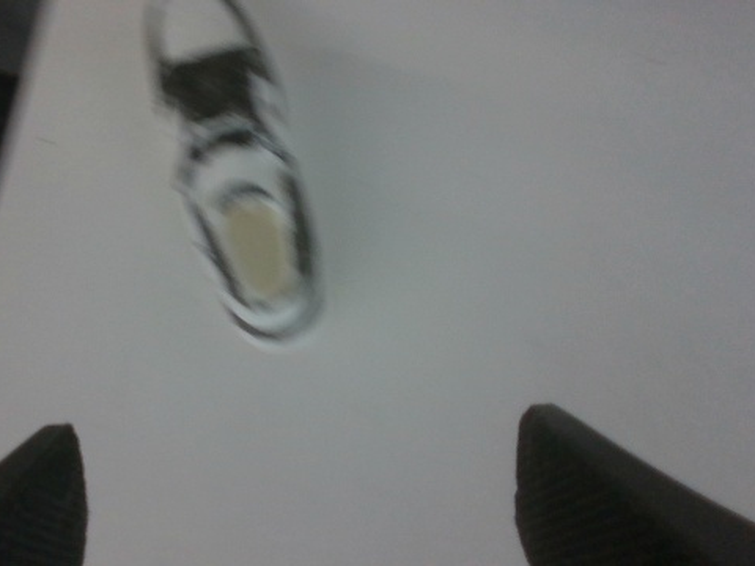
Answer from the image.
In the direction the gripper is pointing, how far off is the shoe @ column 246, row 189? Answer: 7.3 inches.
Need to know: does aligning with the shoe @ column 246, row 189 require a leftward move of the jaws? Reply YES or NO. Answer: YES.
